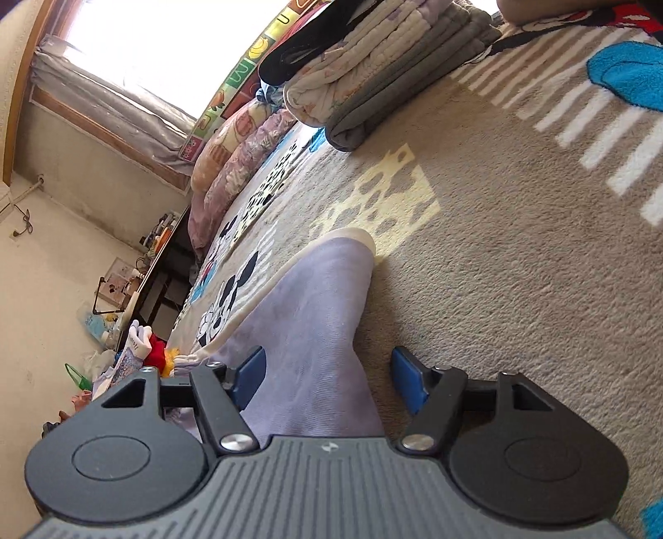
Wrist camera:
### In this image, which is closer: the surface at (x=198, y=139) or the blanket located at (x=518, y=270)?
blanket located at (x=518, y=270)

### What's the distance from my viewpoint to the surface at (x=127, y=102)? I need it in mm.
1243

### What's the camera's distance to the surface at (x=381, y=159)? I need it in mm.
280

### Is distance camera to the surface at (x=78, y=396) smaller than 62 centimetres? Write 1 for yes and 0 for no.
0

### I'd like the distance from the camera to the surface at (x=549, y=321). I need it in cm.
9.1

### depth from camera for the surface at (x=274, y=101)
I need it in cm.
101.6

